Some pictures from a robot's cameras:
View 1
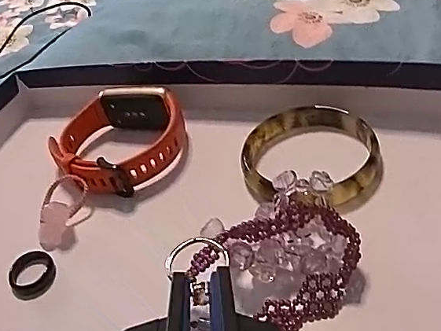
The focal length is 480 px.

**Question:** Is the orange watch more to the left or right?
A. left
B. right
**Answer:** A

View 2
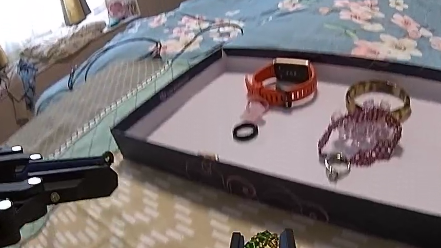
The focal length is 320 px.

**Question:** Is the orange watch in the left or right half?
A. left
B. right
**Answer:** B

